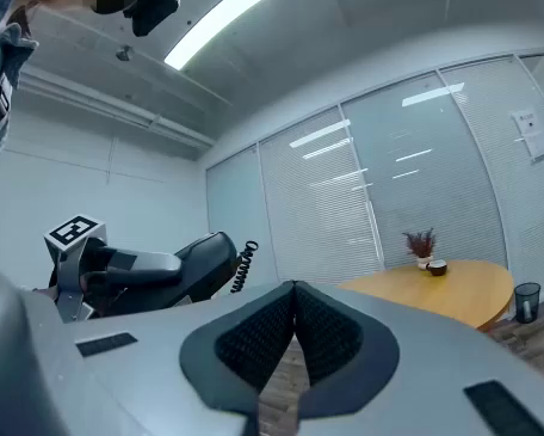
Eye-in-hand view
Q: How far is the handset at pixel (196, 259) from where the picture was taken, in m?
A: Roughly 0.213m.
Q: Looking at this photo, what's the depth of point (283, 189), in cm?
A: About 185.4cm.
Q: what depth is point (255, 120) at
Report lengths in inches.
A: Around 83.5in.
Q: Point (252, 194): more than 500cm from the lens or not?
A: no
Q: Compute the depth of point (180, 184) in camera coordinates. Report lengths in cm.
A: Approximately 247.3cm.
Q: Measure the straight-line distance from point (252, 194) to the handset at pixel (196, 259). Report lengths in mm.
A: Best guess: 1921mm.
